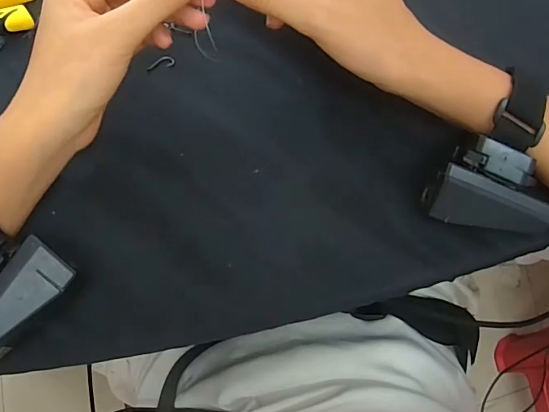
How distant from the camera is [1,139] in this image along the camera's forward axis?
0.202 m

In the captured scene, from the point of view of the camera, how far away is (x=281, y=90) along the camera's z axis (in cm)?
29.1

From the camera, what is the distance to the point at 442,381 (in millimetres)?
367

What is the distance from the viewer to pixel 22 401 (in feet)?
3.123

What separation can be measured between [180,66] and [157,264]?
0.128 m

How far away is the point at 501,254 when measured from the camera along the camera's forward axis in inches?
10.14

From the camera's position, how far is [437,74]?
0.764ft

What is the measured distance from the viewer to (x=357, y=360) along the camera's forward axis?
361 mm

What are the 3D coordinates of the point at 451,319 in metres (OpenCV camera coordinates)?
(0.160, 0.099, 0.418)

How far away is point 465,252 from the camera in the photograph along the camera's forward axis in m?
0.257

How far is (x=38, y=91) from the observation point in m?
0.206

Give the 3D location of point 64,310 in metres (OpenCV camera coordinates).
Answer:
(-0.107, 0.054, 0.236)

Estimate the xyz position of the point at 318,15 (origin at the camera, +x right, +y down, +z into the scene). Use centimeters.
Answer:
(2.3, -8.9, 22.3)
